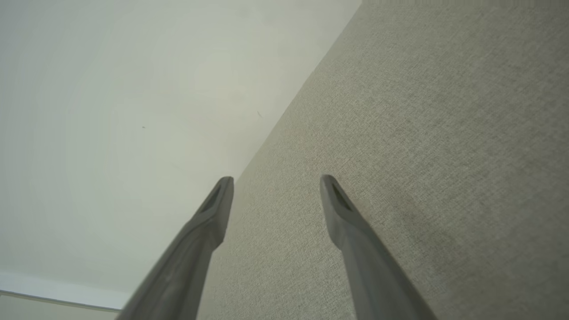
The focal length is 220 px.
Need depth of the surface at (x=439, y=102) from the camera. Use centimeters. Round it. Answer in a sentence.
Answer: The camera is separated from the surface at (x=439, y=102) by 15 cm.
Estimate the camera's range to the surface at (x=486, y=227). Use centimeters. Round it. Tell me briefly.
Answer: The depth of the surface at (x=486, y=227) is 11 cm.
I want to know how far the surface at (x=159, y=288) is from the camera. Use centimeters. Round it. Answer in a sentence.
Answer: In this image, the depth of the surface at (x=159, y=288) is roughly 6 cm.
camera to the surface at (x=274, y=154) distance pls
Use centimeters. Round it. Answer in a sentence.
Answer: The surface at (x=274, y=154) appears at a camera distance of 35 cm.
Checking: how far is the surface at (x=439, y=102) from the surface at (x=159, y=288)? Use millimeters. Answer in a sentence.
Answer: Measured in 3D, the distance from the surface at (x=439, y=102) to the surface at (x=159, y=288) is 191 mm.
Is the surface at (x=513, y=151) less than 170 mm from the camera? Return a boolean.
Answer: True
